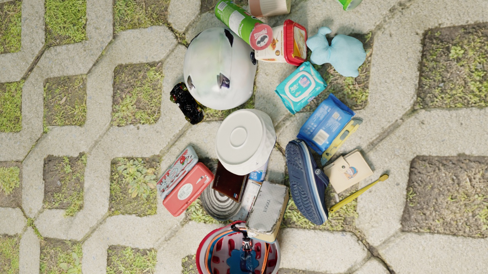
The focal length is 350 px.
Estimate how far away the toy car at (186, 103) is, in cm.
113.0
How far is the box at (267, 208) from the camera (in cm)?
99.6
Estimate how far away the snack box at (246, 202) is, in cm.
108.8
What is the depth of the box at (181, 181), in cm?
114.2
